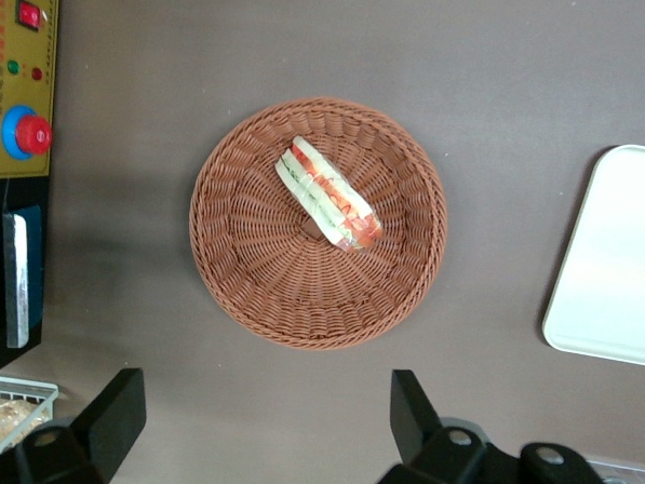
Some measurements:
### Before grasping the sandwich at (326, 198), what lateral and vertical alignment move is needed? I need it in cm.
right by 3.9 centimetres, up by 5.1 centimetres

### aim check on the round reddish-brown basket at (236, 269), tolerance 4.7 centimetres
Answer yes or no.
no

### Quick one: is the red button at (22, 133) leftward of the tool tip? Answer yes or no.
yes

